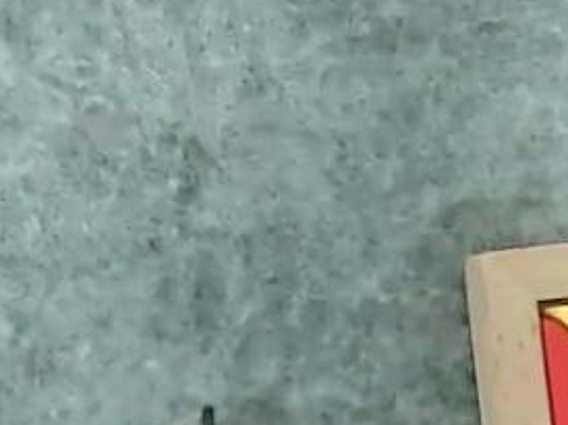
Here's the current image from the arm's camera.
1. Estimate the camera's range to the spot at <556, 181>. Use centimetres. A rough figure will do.
18
2. Estimate the camera's range to the spot at <384, 183>. Use centimetres. A rough figure will do.
18
3. Estimate the camera's range to the spot at <5, 229>. Use centimetres. A rough figure will do.
16
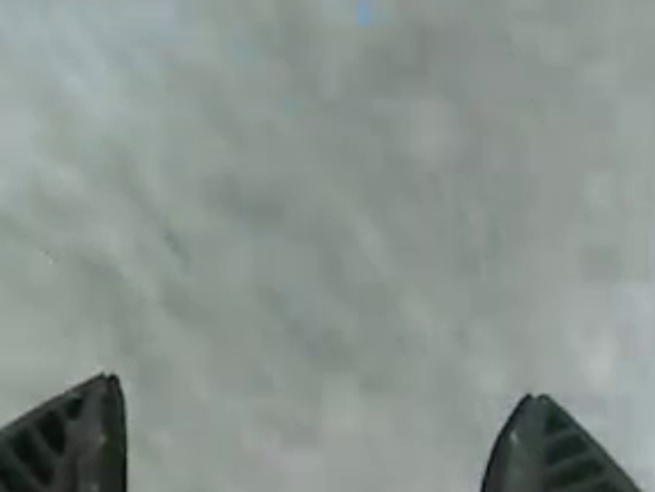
4. Estimate the camera's range to the spot at <419, 228>. Use centimetres. A rough figure will do.
20
5. Estimate the camera's range to the spot at <343, 1>. Use centimetres. A rough figure will do.
19
6. Estimate the camera's range to the spot at <95, 470>. Use centimetres. A rough figure will do.
11
